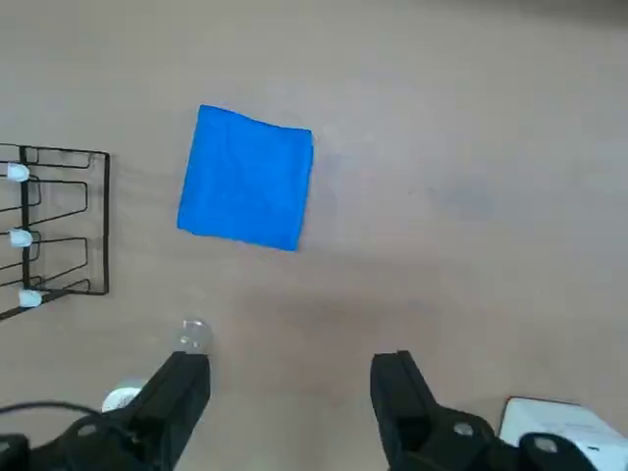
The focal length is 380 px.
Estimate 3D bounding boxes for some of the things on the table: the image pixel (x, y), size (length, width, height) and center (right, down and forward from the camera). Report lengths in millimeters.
blue cloth: [246, 180]; [185, 181, 30]; [-99, -84, 578] mm

